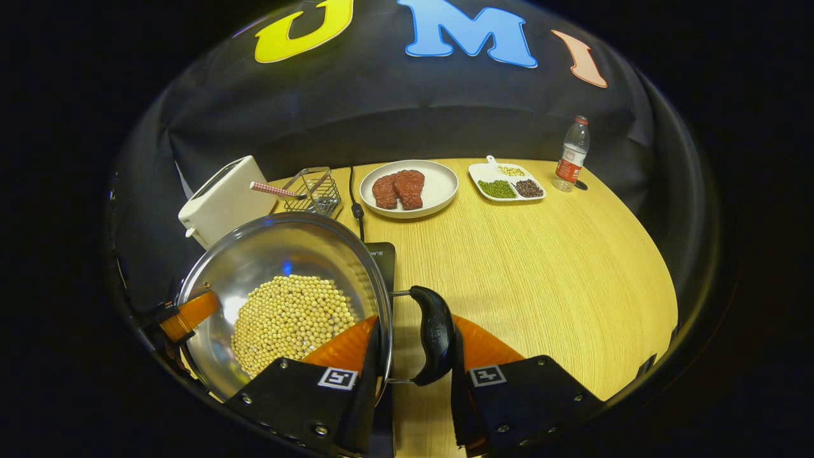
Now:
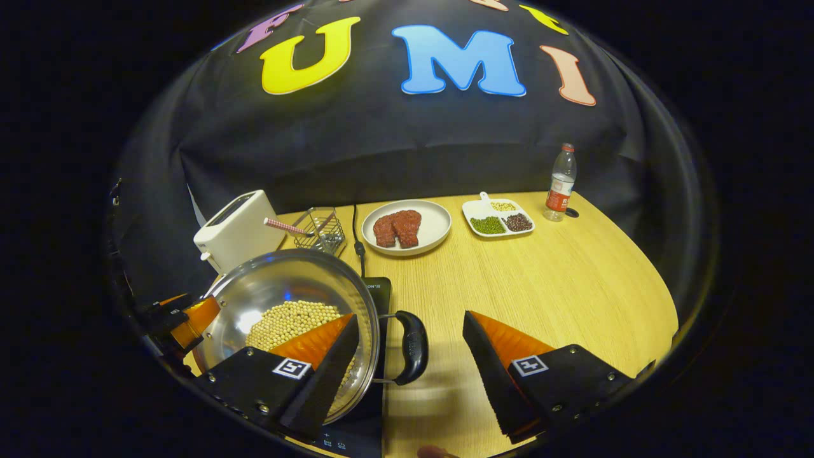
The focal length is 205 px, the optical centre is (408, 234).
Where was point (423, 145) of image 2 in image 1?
[428, 104]
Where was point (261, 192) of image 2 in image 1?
[249, 157]
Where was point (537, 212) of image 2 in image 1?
[547, 180]
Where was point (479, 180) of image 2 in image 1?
[486, 144]
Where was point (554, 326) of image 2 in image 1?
[569, 303]
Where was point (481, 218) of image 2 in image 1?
[489, 181]
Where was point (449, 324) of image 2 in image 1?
[460, 297]
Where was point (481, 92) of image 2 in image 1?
[491, 60]
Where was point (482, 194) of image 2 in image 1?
[489, 158]
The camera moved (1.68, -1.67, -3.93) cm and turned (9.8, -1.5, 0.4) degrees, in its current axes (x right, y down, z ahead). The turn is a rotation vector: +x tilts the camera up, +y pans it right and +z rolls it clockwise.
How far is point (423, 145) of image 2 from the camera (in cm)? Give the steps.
Same point in image 1: (428, 104)
Lens distortion: too large to triangulate
Depth: about 50.6 cm
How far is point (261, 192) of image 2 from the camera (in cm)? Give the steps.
Same point in image 1: (249, 157)
Lens distortion: too large to triangulate
Depth: about 39.9 cm
